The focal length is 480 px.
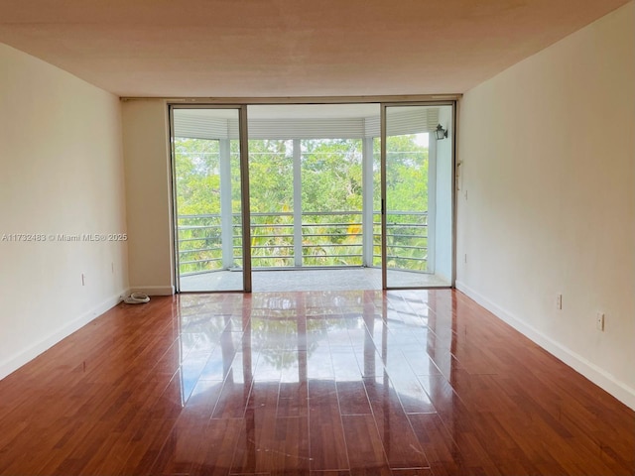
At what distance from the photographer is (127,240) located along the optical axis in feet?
18.0

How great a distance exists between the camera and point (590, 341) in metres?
2.98

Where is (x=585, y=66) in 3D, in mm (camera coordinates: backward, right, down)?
(-2984, 1663, -1060)

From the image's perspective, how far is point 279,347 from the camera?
364cm

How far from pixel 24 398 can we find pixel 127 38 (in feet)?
7.48

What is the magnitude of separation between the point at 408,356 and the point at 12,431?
2.37 metres

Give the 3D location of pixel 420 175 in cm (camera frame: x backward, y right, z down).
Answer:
(-579, 124, -76)

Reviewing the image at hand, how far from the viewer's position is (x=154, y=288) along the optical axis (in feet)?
18.2

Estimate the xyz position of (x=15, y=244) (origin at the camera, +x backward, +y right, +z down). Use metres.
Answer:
(-3.30, -2.07, 0.04)

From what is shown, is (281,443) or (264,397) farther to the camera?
(264,397)

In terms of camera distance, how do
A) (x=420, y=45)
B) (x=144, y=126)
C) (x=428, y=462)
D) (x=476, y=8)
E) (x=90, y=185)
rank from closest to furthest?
(x=428, y=462)
(x=476, y=8)
(x=420, y=45)
(x=90, y=185)
(x=144, y=126)

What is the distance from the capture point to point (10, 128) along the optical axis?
3.24 m

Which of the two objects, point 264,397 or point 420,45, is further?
point 420,45

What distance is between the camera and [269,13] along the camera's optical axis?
270 cm

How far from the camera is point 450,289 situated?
18.6 feet

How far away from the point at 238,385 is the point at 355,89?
128 inches

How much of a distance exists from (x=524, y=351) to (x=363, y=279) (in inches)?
130

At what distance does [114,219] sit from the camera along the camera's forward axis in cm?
512

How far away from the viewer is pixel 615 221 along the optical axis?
8.90ft

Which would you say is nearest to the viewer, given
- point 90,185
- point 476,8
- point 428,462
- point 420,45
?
point 428,462

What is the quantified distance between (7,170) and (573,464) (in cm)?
364

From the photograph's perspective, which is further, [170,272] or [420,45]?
[170,272]

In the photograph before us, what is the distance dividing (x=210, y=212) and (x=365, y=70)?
2599mm
